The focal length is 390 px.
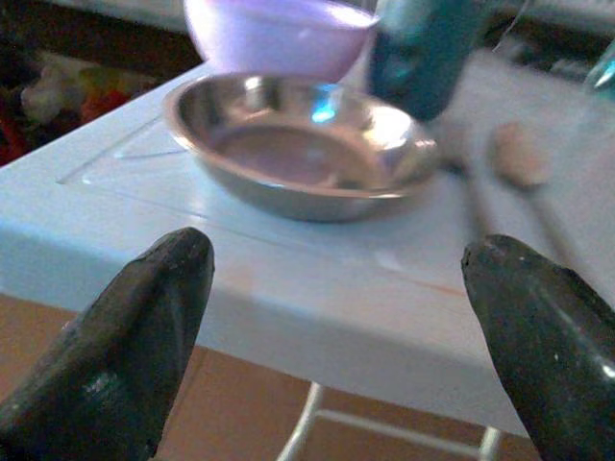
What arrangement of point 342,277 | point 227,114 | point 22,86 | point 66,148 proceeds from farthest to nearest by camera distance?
point 22,86 > point 227,114 > point 66,148 > point 342,277

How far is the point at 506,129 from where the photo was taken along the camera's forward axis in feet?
0.93

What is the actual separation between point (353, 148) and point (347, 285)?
117 mm

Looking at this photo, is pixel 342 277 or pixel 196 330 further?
pixel 342 277

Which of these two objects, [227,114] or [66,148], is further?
[227,114]

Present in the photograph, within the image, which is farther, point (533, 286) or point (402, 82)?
point (402, 82)

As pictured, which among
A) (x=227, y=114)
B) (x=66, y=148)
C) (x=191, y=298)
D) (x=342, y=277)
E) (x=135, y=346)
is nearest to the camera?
(x=135, y=346)

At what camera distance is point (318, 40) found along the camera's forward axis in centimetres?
23.9

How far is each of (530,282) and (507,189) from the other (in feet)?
0.55

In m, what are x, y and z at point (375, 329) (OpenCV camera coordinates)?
(0.023, 0.035, 0.129)

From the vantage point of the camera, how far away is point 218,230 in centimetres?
15.2

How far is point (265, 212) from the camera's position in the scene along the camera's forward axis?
16.6cm

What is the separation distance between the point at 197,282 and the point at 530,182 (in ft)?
0.71

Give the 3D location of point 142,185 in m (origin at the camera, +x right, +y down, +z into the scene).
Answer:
(-0.069, -0.016, 0.165)

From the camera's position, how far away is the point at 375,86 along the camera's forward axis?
292mm

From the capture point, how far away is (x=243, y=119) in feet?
0.74

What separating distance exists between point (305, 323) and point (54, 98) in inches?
48.84

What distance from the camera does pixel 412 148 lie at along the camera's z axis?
0.21m

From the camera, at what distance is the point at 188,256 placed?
84 millimetres

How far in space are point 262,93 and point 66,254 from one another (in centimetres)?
14.3

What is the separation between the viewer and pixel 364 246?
0.16m

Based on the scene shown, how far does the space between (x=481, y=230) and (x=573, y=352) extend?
0.420 feet

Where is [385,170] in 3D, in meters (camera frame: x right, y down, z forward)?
(0.044, -0.030, 0.215)
